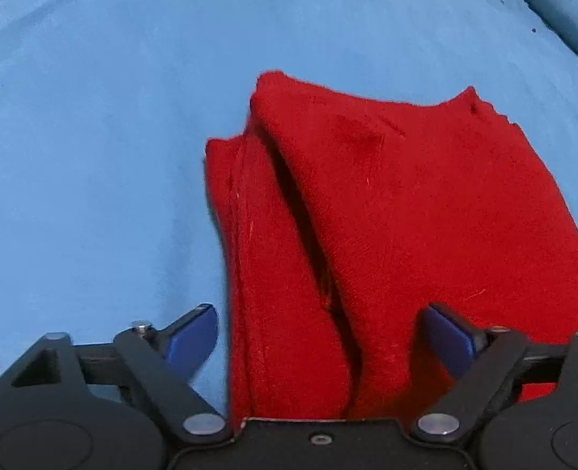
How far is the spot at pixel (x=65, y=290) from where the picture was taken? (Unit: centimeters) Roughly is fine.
Roughly 14 cm
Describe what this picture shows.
A folded red cloth lies on a light blue surface, with a black gripper in the foreground.
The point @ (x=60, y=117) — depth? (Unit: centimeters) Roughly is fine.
Roughly 19 cm
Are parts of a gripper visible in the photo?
Yes, parts of a black gripper are visible along the bottom edge.
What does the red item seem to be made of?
Soft fabric
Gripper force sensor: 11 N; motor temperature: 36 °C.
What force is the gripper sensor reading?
11 N
